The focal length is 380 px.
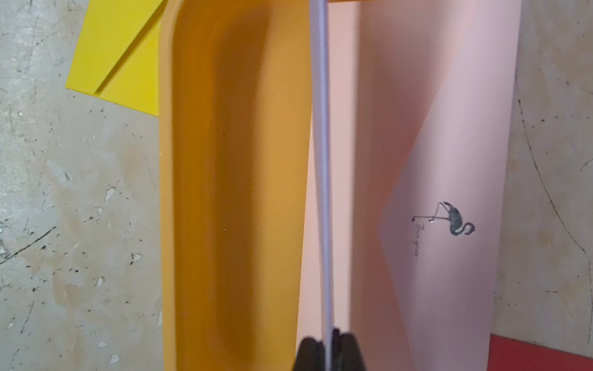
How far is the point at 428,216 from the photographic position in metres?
0.19

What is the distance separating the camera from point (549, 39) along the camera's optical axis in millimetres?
251

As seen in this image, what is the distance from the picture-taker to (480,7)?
0.16m

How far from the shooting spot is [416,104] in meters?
0.18

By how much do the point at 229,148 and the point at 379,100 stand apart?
0.310 feet

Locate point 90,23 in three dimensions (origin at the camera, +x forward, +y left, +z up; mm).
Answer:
(211, 112, 84)

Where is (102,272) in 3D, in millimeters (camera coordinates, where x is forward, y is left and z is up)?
(243, 113, -46)

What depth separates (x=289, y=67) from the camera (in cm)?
22.9

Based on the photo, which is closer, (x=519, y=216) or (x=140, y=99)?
(x=140, y=99)

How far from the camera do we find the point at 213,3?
0.19 metres

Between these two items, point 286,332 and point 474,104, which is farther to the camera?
point 286,332

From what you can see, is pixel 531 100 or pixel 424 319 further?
pixel 531 100

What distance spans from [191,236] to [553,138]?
25.7 centimetres

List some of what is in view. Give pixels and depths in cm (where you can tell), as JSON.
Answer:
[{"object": "small flamingo emblem", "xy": [452, 217], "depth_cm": 18.4}, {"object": "lilac envelope", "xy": [320, 105]}, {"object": "pink envelope", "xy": [441, 105], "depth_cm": 17.7}, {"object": "storage box", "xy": [170, 165], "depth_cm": 16.6}]

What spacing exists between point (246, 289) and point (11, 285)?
13.1 cm

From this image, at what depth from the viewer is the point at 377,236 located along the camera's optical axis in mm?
201

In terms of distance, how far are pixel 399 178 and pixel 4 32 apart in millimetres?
221

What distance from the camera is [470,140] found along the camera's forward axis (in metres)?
0.17
